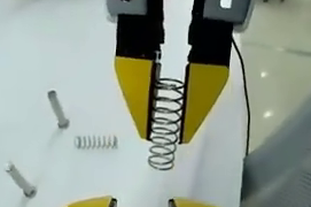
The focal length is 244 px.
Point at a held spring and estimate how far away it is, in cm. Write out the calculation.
Position in the image: (165, 129)
Edge pixels: (151, 122), (180, 124)
Size in the image = √((180 − 151)² + (124 − 122)²) = 29 px
True size ≈ 1.6 cm
Depth = focal length × true size / size in the image = 244 × 1.6 / 29 = 13.5 cm
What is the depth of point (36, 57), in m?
0.459
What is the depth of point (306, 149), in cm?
18.5
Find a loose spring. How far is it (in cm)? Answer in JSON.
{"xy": [96, 142], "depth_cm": 29.4}
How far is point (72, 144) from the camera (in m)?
0.294
